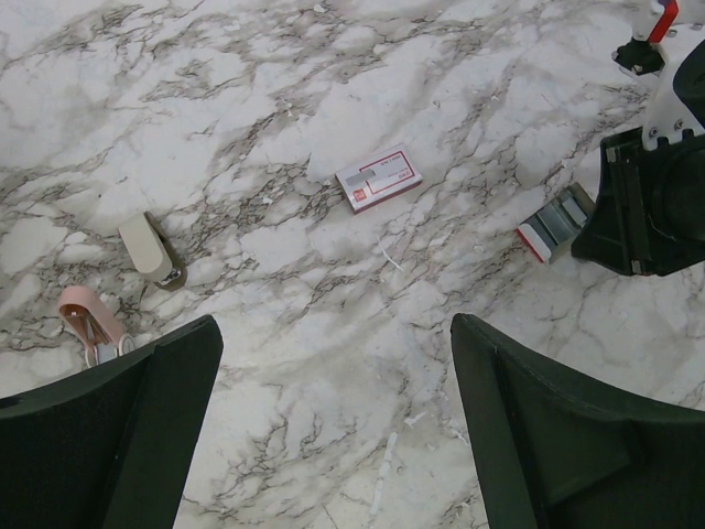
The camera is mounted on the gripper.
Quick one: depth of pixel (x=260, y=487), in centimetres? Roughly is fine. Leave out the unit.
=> 33
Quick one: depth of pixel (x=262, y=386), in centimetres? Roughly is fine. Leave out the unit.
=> 35
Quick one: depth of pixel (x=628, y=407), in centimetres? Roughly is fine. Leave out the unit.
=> 7
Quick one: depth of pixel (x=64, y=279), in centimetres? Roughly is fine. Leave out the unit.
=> 35
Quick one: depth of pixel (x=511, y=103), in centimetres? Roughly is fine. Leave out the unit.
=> 41
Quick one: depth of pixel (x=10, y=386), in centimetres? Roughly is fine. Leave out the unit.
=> 34
